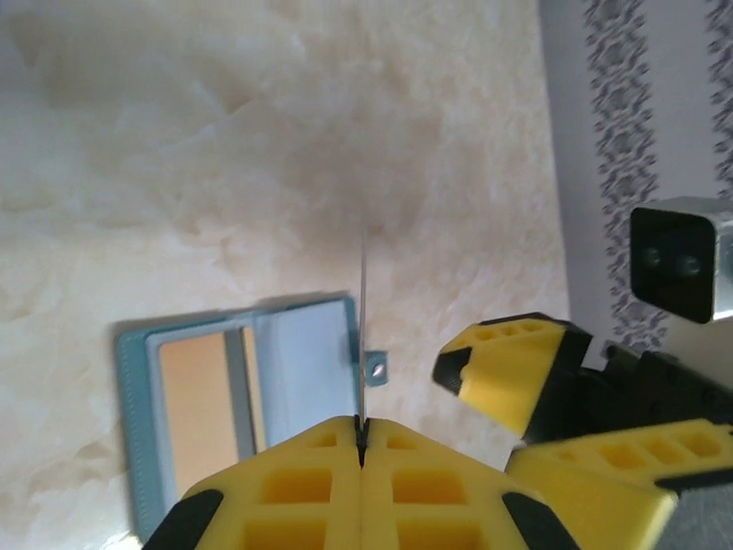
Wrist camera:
Prompt: Could you check if the spot at [45, 55] is closer to the camera than 10 centimetres? Answer yes or no.
Response: No.

Prompt: Say the depth of the orange-gold card near [196, 390].
Response: 23.2 centimetres.

Prompt: Does the spot at [92, 362] lie farther from the camera than the spot at [703, 103]? Answer yes or no.
Response: No.

Prompt: Taking the spot at [557, 375] as the closer one, how much farther is the spot at [204, 279]?
Response: 3.7 centimetres.

Prompt: How much farther from the viewer is the spot at [218, 116] than the spot at [73, 354]?
Response: 5.6 centimetres.

